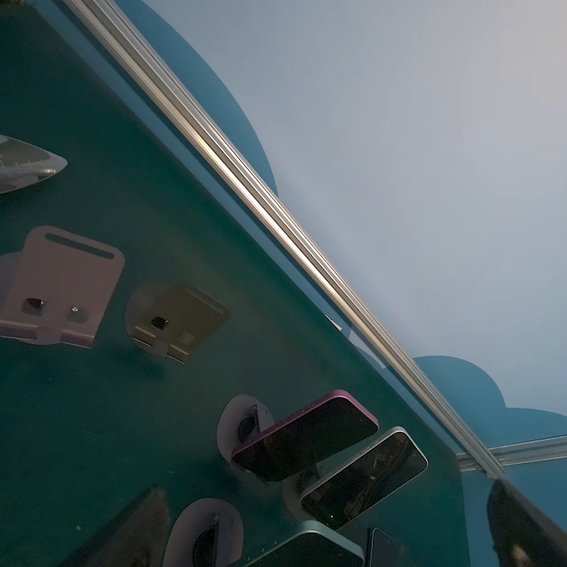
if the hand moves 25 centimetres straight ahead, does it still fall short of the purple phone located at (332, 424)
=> no
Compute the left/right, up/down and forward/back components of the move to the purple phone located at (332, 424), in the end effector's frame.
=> 0.7 centimetres right, 12.9 centimetres down and 16.1 centimetres forward
